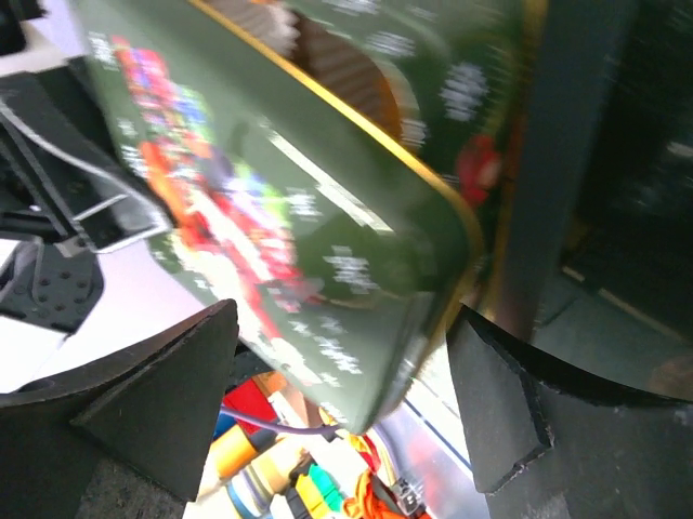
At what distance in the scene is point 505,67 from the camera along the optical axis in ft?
0.301

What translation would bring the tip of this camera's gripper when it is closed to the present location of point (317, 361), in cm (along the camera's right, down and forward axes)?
(-0.9, 2.2, 1.7)

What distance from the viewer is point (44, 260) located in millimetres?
305

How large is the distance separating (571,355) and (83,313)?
0.350 metres

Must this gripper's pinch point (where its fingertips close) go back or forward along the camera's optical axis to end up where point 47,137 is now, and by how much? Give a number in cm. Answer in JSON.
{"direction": "forward", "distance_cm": 5.9}

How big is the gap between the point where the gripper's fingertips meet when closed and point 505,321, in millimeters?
68

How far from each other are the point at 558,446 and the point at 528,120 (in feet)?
0.236

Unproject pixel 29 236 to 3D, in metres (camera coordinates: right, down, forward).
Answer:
(-0.229, -0.015, 0.296)

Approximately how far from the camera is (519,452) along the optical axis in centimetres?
8.0

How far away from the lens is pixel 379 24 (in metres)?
0.090

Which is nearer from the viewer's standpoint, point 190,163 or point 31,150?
point 190,163

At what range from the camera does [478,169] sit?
109mm

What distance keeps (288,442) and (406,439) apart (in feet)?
7.543

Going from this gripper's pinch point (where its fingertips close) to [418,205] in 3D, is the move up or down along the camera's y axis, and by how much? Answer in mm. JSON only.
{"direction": "up", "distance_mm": 30}

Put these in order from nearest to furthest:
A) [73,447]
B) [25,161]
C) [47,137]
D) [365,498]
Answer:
[73,447] < [47,137] < [25,161] < [365,498]

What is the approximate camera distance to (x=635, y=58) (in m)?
0.093

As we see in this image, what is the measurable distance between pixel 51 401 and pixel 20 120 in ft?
0.693

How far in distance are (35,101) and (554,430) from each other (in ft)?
0.878

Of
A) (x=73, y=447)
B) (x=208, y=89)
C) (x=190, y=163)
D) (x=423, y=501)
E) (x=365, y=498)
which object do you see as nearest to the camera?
(x=73, y=447)

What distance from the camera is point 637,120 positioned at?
0.327ft

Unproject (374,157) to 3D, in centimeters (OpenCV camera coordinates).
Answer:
(0.4, -2.3, 9.9)

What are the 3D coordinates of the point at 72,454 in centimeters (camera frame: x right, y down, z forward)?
(-4.3, 3.0, 6.3)

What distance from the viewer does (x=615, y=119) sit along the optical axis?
104 millimetres

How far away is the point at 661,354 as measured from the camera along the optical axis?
0.428 feet

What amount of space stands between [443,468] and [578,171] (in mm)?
443

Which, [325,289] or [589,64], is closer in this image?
[589,64]
